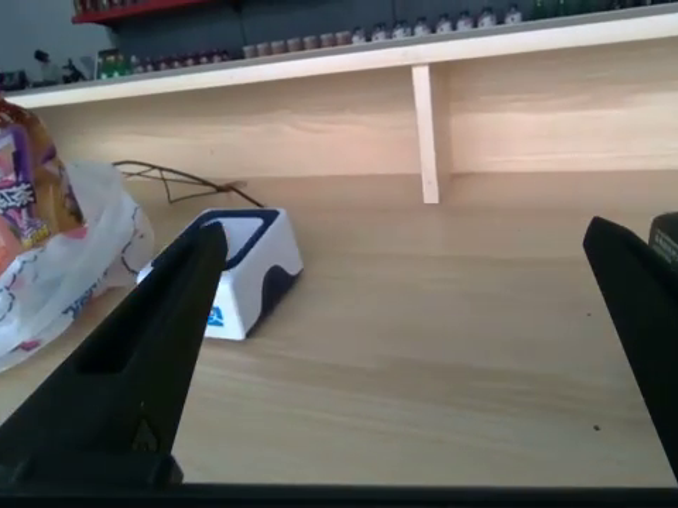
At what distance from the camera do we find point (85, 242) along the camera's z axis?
1.442 feet

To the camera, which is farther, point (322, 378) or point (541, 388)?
point (322, 378)

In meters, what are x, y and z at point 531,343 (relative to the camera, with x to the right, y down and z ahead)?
(0.135, 0.063, 0.310)

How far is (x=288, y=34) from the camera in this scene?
202.3cm

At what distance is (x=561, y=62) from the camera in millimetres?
488

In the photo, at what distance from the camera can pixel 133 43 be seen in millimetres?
2310

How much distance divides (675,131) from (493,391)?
1.347 feet

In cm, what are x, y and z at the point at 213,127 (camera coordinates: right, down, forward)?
(-19.5, -20.0, 74.0)

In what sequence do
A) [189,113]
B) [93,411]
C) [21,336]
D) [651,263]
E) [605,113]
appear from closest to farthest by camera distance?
[93,411]
[651,263]
[21,336]
[605,113]
[189,113]

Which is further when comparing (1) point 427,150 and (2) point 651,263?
(1) point 427,150

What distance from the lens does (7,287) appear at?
1.240 feet

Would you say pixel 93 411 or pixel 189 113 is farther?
pixel 189 113

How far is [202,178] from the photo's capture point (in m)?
0.758

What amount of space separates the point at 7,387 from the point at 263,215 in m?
0.244

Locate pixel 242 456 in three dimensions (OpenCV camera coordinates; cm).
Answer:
(-5.8, 12.3, 28.2)

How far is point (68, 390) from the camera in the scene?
0.241ft

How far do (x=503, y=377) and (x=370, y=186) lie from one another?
14.87 inches

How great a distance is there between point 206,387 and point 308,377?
0.075m

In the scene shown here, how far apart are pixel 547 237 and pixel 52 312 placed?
44.3 centimetres

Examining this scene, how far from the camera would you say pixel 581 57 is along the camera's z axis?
0.477 metres

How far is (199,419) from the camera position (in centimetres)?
31.3

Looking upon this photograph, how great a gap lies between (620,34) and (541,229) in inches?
7.30

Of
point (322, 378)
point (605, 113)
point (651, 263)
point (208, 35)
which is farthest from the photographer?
point (208, 35)
